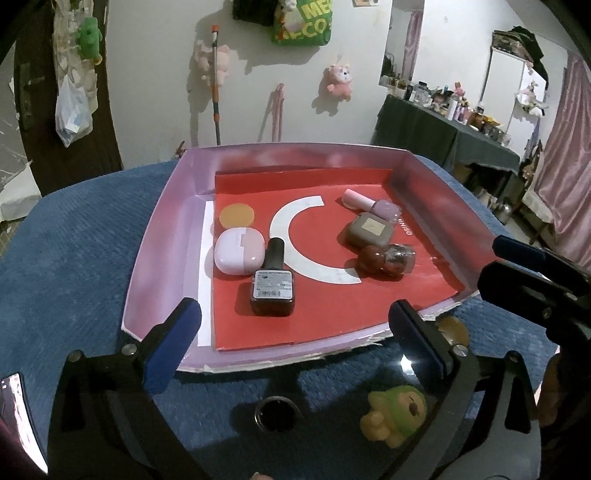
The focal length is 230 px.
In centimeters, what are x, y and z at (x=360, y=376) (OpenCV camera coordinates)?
(5.2, 10.7, 14.5)

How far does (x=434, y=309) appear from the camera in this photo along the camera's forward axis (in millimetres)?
184

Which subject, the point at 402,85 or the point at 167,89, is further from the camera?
the point at 402,85

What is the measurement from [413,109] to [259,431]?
1.584 metres

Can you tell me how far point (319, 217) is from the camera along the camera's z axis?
27.3 cm

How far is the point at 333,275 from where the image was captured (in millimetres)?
212

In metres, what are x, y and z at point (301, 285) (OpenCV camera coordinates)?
(0.008, 0.044, 0.202)

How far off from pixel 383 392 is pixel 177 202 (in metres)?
0.248

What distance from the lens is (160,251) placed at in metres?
0.159

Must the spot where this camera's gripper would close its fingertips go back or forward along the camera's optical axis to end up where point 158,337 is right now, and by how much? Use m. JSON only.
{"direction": "back", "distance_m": 0.058}

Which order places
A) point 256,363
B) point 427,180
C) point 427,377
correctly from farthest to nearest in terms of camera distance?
1. point 427,180
2. point 256,363
3. point 427,377

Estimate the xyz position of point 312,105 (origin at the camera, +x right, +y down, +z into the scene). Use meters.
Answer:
(0.127, -0.845, 1.299)

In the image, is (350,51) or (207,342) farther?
(350,51)

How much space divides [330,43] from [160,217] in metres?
1.464

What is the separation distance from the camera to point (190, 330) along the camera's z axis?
0.094 metres

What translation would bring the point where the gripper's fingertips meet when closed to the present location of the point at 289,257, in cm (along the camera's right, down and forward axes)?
(-0.3, -1.4, 9.4)

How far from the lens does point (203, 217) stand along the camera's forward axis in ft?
0.845

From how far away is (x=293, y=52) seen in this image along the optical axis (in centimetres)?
101.5

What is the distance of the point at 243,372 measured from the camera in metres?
0.142

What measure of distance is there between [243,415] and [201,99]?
143.5cm

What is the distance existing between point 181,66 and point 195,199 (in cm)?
120.8

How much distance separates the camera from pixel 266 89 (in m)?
1.155

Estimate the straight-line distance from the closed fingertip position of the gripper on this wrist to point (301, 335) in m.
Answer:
0.056

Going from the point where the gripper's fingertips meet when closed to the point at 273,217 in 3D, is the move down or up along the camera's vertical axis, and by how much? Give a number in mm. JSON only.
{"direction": "up", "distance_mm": 56}

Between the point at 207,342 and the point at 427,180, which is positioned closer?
the point at 207,342

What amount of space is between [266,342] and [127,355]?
0.115 metres

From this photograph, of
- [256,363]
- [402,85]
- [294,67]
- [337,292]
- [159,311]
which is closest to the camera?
[256,363]
